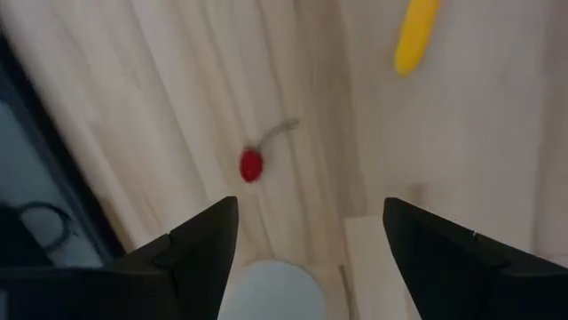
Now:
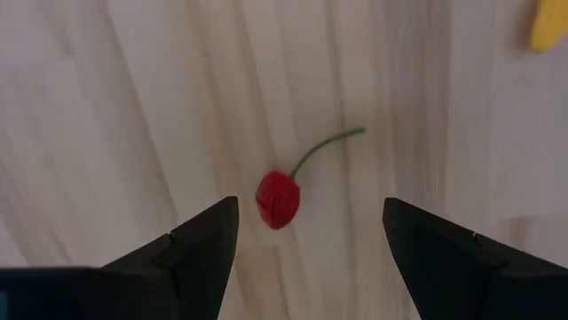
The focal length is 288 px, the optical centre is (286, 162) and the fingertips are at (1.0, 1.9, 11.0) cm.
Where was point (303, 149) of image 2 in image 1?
[263, 132]
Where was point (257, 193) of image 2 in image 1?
[239, 162]
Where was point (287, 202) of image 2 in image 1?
[257, 166]
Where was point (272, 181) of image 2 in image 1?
[246, 155]
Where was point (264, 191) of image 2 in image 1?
[242, 161]
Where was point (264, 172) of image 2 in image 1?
[244, 148]
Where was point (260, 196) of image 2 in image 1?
[241, 164]
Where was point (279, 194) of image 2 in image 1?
[249, 162]
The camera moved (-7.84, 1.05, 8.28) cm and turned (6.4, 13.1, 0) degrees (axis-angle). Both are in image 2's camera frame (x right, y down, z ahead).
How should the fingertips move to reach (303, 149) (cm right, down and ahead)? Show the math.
Same point in image 1: (263, 132)
Lens distortion: small
Without the rotation = (263, 132) rotated by (-6.4, -13.1, 0) degrees = (195, 164)
Disparity in x = 195 − 303 = -108 px
Pixels from centre = 195 − 286 = -91 px
Depth = (focal length × move right − pixels from centre × move ahead) / disparity = (288 × (-7.84) − (-91) × 8.28) / (-108) = (-2257.92 − (-753.48)) / (-108) = -1504.44 / (-108) = 13.9 cm
Right of the camera = (x − centre x) × depth / focal length = (303 − 286) × 13.9 / 288 = 0.8 cm
Down from the camera = (y − centre y) × depth / focal length = (149 − 162) × 13.9 / 288 = -0.6 cm
Offset = (right, down, depth) − fingertips = (0.8, -0.6, 13.9) − (1.0, 1.9, 11.0) = (-0.2, -2.5, 2.9) cm
Between the fingers? no
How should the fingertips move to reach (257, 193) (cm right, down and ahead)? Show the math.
Same point in image 1: (239, 162)
Lens distortion: small
Without the rotation = (239, 162) rotated by (-6.4, -13.1, 0) degrees = (167, 196)
Disparity in x = 167 − 257 = -90 px
Pixels from centre = 167 − 286 = -119 px
Depth = (focal length × move right − pixels from centre × move ahead) / disparity = (288 × (-7.84) − (-119) × 8.28) / (-90) = (-2257.92 − (-985.32)) / (-90) = -1272.6 / (-90) = 14.1 cm
Right of the camera = (x − centre x) × depth / focal length = (257 − 286) × 14.1 / 288 = -1.4 cm
Down from the camera = (y − centre y) × depth / focal length = (193 − 162) × 14.1 / 288 = 1.5 cm
Offset = (right, down, depth) − fingertips = (-1.4, 1.5, 14.1) − (1.0, 1.9, 11.0) = (-2.4, -0.4, 3.1) cm
Between the fingers? no
